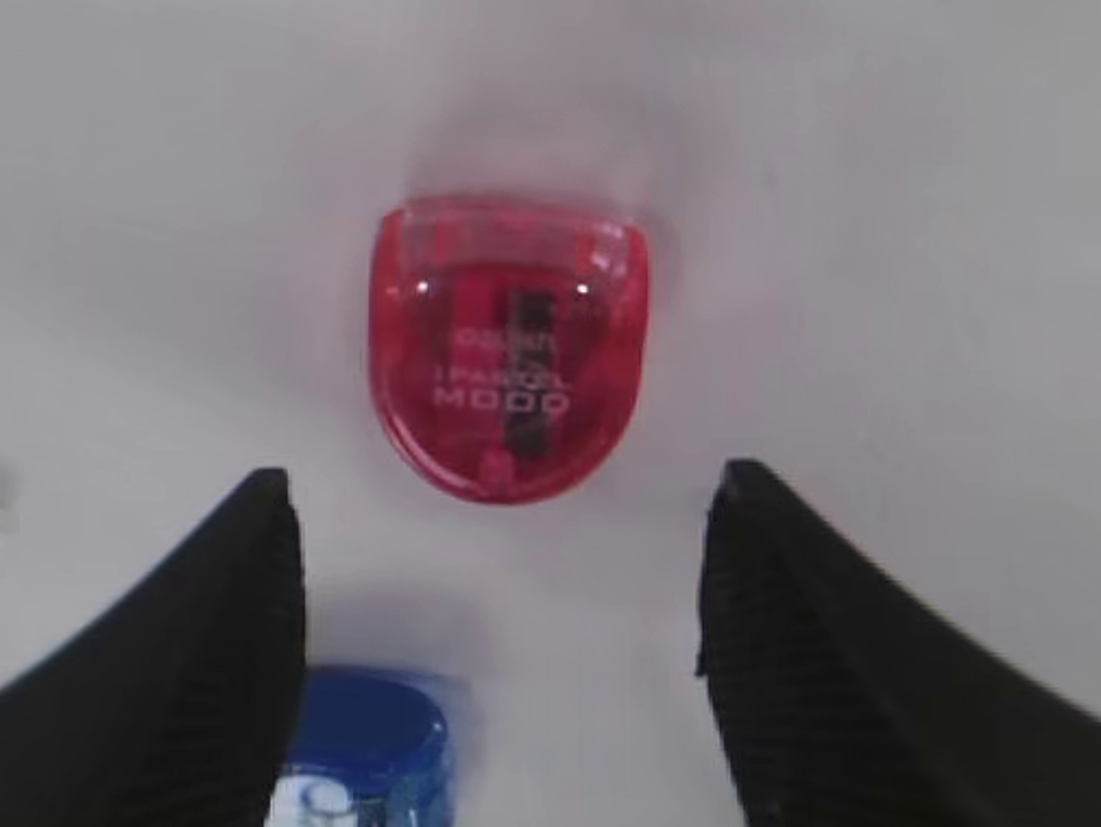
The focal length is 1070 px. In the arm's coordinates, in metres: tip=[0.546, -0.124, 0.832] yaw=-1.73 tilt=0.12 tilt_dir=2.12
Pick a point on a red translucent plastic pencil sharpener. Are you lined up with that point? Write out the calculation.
Red translucent plastic pencil sharpener: at (509, 348)
Spot straight below the gripper: (506, 392)
Error right in the picture ≈ 0.000 m
Error up in the picture ≈ 0.006 m
Picture right, in the arm's axes = (cos(yaw), sin(yaw)) = (cos(-1.73), sin(-1.73)) = (-0.159, -0.987)
Picture up, in the arm's axes = (-sin(yaw), cos(yaw)) = (0.987, -0.159)
Move = error right × picture right + error up × picture up = 0.000 × (-0.159, -0.987) + 0.006 × (0.987, -0.159) = (0.006, -0.001) m
New position = tip + move = (0.546, -0.124) + (0.006, -0.001) = (0.552, -0.125) m
Distance to move = √(0.006² + (-0.001)²) = 0.006 m
Lined up (within 0.02 m)? 0.006 < 0.02, so yes
